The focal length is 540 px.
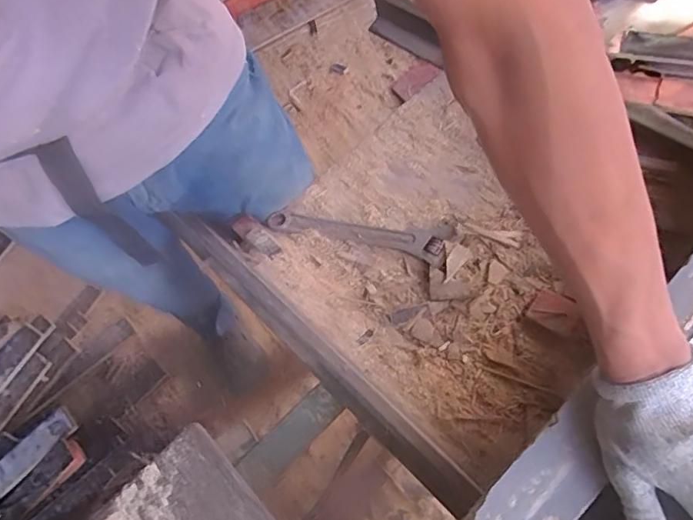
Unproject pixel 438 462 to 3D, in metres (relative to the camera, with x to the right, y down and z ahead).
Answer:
(0.088, 0.196, 0.516)

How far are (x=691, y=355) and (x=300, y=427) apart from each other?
0.410 metres

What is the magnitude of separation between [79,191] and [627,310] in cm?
47.1

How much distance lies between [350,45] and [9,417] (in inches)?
60.37

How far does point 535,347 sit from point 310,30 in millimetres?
1732

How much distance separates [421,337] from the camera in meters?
0.599

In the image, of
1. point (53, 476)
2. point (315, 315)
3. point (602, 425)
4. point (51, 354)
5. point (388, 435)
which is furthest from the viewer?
point (51, 354)

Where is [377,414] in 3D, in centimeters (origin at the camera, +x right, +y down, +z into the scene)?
(3.2, 15.9, 55.3)

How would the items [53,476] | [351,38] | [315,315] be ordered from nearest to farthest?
[315,315] < [53,476] < [351,38]

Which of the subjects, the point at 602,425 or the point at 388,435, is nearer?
the point at 602,425

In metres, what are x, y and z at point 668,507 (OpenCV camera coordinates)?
(0.220, 0.169, 0.361)

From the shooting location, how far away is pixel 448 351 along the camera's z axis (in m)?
0.587

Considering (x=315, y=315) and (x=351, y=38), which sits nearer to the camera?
(x=315, y=315)

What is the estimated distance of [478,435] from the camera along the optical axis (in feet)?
1.720

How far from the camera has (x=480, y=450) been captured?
20.32 inches

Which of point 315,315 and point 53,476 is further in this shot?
point 53,476

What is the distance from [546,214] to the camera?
320mm

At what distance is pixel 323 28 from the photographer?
1.989 m

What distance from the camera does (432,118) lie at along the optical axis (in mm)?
785

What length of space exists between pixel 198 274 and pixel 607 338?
0.820m

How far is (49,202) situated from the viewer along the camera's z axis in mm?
518

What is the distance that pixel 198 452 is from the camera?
0.528 metres

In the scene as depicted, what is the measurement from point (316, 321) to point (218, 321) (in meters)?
0.682
